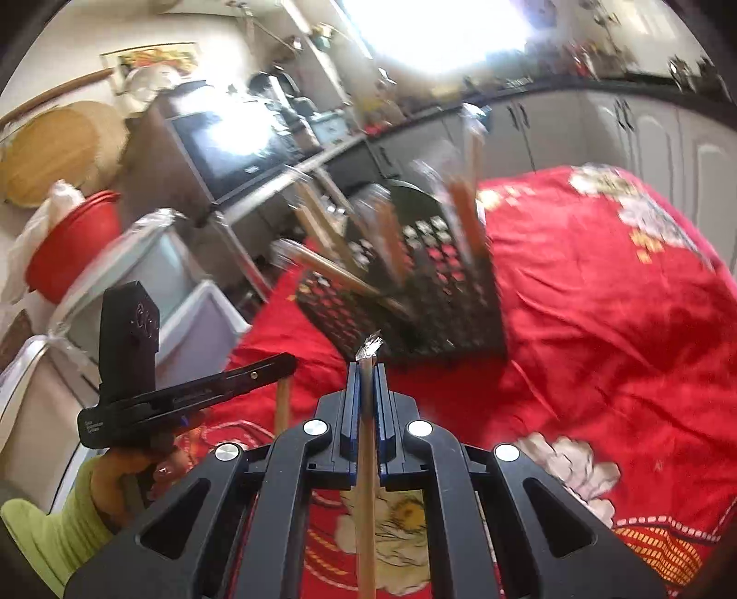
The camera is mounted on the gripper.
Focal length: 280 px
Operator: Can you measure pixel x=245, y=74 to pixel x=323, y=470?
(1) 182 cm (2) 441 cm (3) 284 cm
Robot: 1
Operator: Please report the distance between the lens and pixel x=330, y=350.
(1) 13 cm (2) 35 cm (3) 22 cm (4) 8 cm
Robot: 2
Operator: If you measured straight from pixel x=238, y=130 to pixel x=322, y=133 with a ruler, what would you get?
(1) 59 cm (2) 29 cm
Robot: 1
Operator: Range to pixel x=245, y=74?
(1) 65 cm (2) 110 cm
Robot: 2
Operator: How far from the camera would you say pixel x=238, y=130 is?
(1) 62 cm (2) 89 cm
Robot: 1
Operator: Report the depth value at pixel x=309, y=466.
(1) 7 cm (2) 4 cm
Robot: 1
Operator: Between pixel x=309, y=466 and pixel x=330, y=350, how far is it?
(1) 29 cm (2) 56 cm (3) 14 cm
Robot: 1
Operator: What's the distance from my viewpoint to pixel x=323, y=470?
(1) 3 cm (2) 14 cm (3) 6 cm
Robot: 3
